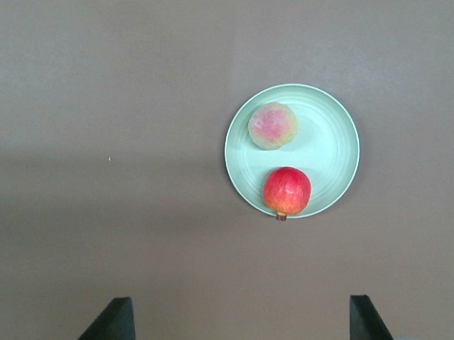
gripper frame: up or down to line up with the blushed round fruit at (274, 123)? up
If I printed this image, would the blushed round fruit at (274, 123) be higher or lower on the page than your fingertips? higher
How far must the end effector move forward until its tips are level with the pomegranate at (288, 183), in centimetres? roughly 41.1 centimetres
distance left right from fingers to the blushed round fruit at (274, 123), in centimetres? right: 2.6 centimetres
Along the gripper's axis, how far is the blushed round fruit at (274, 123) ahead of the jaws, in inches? roughly 16.2 inches
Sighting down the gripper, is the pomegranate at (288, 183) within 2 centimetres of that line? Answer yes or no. no
